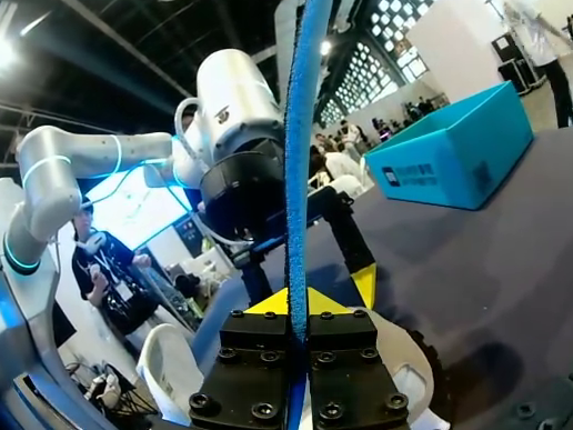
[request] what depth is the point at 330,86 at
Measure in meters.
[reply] Roughly 7.381 m.
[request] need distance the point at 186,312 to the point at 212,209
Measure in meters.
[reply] roughly 2.647 m
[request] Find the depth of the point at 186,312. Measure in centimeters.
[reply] 231.2 cm.
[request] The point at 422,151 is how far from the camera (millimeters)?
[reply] About 350 mm.
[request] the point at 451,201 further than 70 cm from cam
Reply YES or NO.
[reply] NO
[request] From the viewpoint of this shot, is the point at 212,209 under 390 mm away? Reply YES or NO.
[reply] YES
